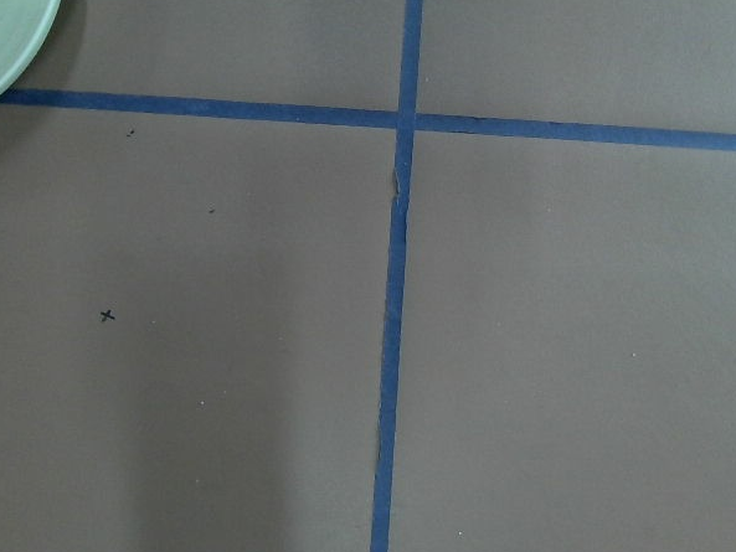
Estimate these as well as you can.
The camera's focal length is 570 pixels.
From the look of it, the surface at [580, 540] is 34 cm from the camera.
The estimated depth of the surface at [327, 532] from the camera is 34 cm.
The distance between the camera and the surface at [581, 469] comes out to 34 cm.
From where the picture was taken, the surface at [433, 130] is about 34 cm away.
